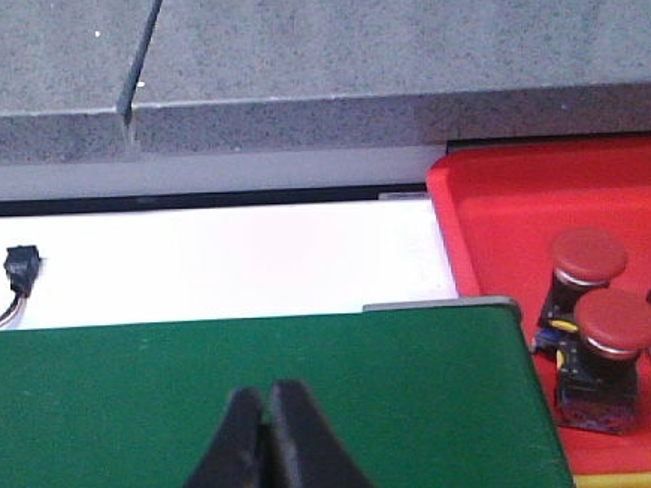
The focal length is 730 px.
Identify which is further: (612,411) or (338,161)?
(338,161)

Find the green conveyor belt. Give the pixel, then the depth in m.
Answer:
(88,452), 0.320 m

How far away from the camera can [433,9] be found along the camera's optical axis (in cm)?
57.0

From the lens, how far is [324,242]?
521 millimetres

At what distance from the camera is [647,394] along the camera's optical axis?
42.1 cm

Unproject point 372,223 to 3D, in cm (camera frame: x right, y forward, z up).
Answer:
(3.4, 53.5, 1.5)

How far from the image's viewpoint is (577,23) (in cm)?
54.6

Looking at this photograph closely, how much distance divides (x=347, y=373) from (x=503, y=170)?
24.4 centimetres

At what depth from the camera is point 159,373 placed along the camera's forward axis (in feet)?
1.149

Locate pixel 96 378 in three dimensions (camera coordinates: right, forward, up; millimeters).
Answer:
(-111, 349, -65)

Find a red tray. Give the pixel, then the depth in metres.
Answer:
(490, 223), 0.530 metres

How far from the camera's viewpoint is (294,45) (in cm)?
53.6

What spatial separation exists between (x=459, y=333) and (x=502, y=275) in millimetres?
136

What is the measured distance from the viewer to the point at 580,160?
532 mm

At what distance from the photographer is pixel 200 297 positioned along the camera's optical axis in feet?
1.588

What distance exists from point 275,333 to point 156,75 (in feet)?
0.773

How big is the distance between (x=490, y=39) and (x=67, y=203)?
0.335m

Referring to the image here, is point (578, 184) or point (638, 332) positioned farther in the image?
point (578, 184)
